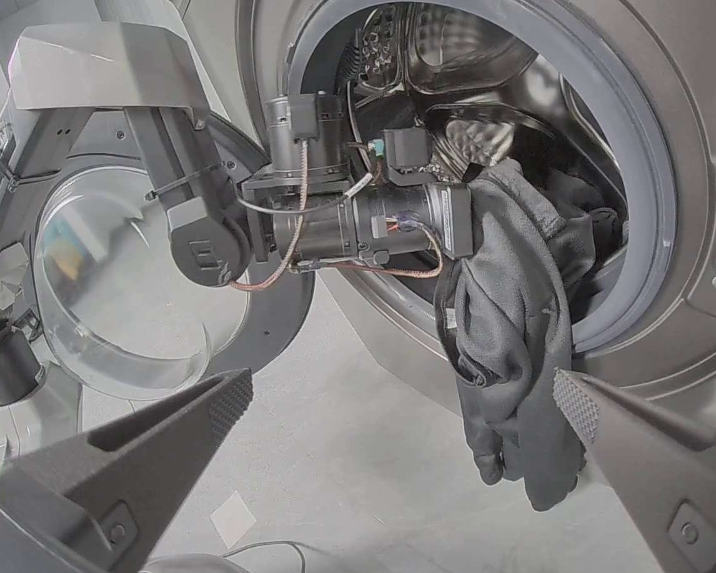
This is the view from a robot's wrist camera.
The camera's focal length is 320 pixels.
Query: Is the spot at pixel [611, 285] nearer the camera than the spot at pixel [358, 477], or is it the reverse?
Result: spot at pixel [611, 285]
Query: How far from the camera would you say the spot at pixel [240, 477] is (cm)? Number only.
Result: 66.1
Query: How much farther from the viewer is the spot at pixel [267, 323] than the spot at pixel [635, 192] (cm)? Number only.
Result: 33.5
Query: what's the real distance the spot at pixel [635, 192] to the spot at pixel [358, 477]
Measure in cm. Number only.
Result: 61.6
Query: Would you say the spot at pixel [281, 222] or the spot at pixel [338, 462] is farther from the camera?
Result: spot at pixel [338, 462]
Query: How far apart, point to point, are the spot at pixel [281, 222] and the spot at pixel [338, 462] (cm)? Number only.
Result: 54.6
